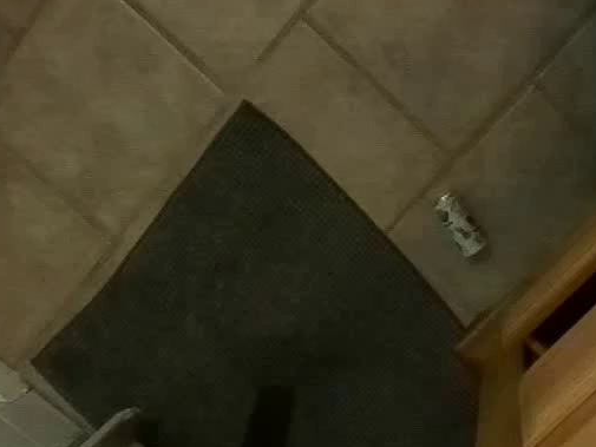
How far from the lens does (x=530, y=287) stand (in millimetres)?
1081

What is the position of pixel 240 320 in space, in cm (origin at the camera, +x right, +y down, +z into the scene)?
(-8.8, 15.1, 134.5)

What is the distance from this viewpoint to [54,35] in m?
1.344

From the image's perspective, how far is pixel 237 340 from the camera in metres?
1.352

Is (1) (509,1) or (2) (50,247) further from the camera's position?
(2) (50,247)

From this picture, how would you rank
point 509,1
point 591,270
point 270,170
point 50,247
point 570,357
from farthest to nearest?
point 50,247, point 270,170, point 509,1, point 591,270, point 570,357

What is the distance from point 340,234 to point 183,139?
0.273 metres

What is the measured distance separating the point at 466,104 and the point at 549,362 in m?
0.499

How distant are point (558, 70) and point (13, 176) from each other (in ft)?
2.746

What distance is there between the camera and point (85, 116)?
4.444 ft

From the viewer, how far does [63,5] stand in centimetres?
133.3

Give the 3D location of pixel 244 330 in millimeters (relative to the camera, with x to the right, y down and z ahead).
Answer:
(-81, 168, 1346)

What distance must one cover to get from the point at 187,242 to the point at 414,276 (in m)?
0.352

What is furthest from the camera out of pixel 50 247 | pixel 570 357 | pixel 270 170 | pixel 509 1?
pixel 50 247

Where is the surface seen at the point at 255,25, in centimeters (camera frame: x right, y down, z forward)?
(-5.7, -27.9, 127.2)

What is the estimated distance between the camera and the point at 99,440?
1.264m

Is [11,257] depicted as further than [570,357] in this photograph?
Yes

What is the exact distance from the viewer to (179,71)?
130.8 cm

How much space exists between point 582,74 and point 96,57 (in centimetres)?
70.2

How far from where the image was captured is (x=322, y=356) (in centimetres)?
132.4

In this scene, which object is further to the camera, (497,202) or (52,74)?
(52,74)

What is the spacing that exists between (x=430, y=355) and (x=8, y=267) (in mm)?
686

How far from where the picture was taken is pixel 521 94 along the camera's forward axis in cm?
121.0
